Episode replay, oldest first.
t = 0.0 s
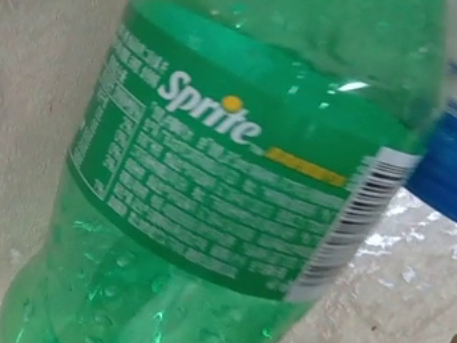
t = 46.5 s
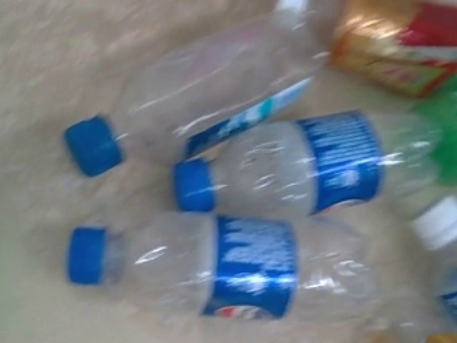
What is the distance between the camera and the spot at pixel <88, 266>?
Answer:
Looks like 25.4 cm.
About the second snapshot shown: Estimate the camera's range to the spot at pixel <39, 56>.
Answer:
The depth is 32.7 cm.
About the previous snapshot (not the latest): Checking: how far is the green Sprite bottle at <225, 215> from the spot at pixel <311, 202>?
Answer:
1.3 cm or so.
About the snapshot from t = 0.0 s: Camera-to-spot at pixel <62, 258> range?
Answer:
About 9.5 cm from the camera.
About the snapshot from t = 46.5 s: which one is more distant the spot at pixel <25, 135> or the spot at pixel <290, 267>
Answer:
The spot at pixel <25, 135>, by depth.
